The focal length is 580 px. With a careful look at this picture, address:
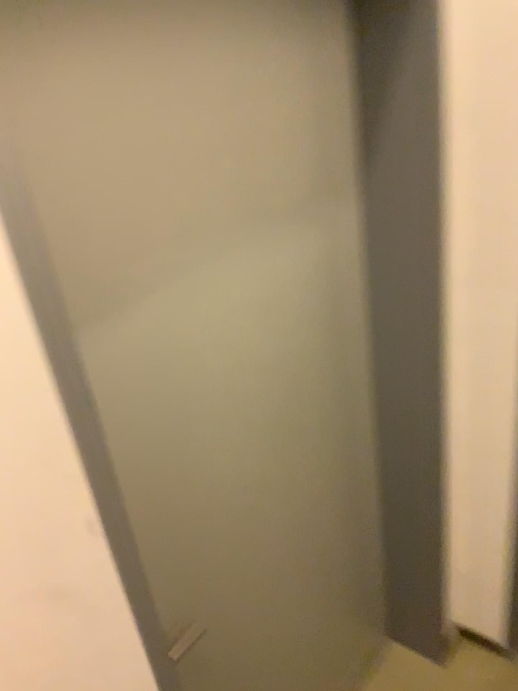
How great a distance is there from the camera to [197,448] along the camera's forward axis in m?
1.07

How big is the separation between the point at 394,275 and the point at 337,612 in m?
0.93

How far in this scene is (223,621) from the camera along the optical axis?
4.11ft

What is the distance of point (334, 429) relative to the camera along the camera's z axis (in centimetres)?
135

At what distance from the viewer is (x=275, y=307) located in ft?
3.69

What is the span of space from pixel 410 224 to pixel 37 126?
913 millimetres

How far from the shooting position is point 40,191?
799 mm

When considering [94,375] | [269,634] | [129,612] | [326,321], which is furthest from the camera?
[269,634]

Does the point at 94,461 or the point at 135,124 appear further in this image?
the point at 135,124

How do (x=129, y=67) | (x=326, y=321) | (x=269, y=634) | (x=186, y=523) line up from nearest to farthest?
(x=129, y=67) < (x=186, y=523) < (x=326, y=321) < (x=269, y=634)

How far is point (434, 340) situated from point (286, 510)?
2.02 feet

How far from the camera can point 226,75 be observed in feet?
3.27

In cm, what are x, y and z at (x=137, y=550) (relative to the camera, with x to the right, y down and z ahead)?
(-22, 39, 105)

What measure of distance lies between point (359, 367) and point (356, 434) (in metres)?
0.23

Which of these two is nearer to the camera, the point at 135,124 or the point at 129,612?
the point at 129,612

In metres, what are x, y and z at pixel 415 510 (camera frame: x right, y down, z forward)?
(0.46, 0.50, 1.69)

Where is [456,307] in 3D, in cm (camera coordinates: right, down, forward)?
(51, -8, 148)

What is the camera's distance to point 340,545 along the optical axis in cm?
155

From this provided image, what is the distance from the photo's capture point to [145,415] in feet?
3.28

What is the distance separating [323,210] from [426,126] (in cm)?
35

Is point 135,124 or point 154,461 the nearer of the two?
point 135,124

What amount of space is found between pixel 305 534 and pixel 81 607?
2.53ft

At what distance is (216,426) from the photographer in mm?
1088
